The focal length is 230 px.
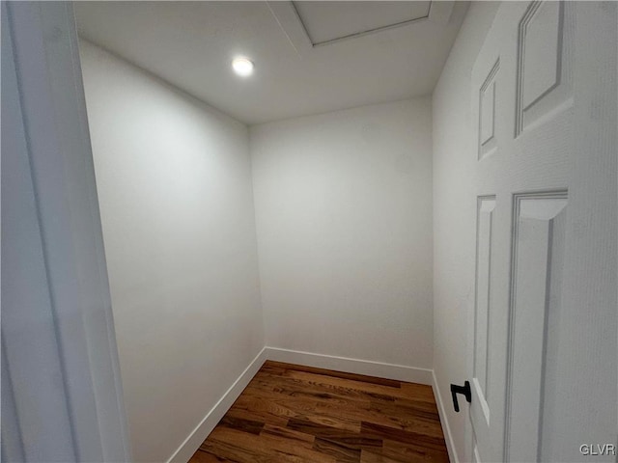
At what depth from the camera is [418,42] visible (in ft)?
3.92

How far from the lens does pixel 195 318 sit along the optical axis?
1562 millimetres

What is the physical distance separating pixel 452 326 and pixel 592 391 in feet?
4.12

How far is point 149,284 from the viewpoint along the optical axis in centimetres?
127

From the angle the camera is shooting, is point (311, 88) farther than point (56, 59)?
Yes

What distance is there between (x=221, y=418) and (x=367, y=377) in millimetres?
1226

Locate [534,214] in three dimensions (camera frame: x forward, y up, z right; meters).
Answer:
(0.38, 0.03, 0.37)

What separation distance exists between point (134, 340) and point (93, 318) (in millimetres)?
1094

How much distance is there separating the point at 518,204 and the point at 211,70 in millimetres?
1574

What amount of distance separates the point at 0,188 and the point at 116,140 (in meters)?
1.11

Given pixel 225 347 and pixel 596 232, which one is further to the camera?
pixel 225 347

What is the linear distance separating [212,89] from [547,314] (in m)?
1.88

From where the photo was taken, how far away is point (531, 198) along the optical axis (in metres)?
0.40

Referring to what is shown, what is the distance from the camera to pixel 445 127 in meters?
1.41

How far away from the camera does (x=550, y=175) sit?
13.2 inches

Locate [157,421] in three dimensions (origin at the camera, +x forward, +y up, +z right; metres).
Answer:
(1.29, -1.05, -0.83)

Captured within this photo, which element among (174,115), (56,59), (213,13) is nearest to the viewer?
(56,59)

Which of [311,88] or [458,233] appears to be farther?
[311,88]

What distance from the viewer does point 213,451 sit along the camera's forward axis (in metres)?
1.50

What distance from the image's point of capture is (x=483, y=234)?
25.8 inches

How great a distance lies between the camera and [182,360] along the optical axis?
1.46 metres

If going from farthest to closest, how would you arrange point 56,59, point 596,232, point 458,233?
point 458,233, point 56,59, point 596,232

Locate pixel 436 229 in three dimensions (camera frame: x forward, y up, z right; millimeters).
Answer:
(1709, 18, 935)
